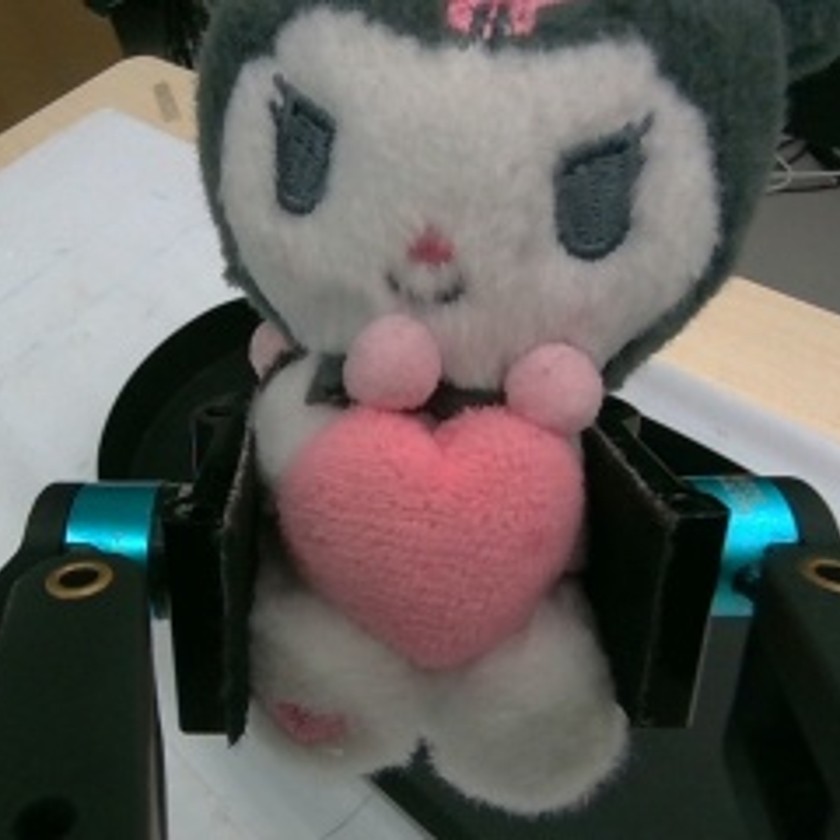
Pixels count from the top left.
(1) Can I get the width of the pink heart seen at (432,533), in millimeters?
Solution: about 28 millimeters
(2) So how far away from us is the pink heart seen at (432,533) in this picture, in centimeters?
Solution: about 7.4 centimeters
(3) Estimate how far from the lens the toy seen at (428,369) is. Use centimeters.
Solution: about 7.8 centimeters
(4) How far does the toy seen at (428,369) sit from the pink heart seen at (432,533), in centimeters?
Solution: about 1.7 centimeters
